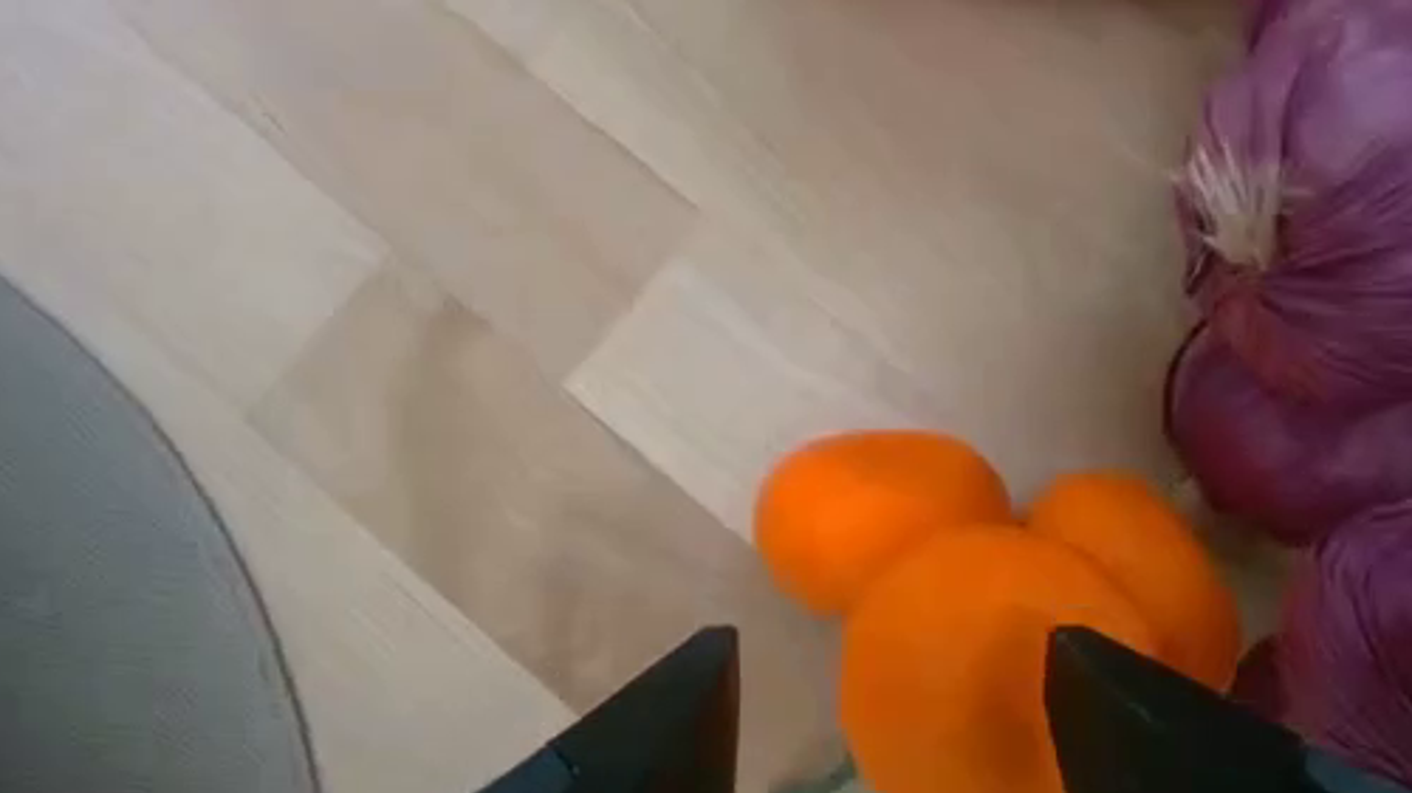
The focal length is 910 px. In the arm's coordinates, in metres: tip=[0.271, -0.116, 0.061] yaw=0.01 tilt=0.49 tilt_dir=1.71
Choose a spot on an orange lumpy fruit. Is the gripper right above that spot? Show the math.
Orange lumpy fruit: pixel (995, 636)
Spot straight below the gripper: (915, 654)
Error right in the picture ≈ 0.011 m
Error up in the picture ≈ 0.003 m
Picture right, in the arm's axes = (cos(yaw), sin(yaw)) = (cos(0.01), sin(0.01)) = (1.000, 0.010)
Picture up, in the arm's axes = (-sin(yaw), cos(yaw)) = (-0.010, 1.000)
Move = error right · picture right + error up · picture up = 0.011 · (1.000, 0.010) + 0.003 · (-0.010, 1.000) = (0.011, 0.003) m
New position = tip + move = (0.271, -0.116) + (0.011, 0.003) = (0.282, -0.113) m
Distance to move = √(0.011² + 0.003²) = 0.011 m
Lined up (within 0.02 m)? 0.011 < 0.02, so yes
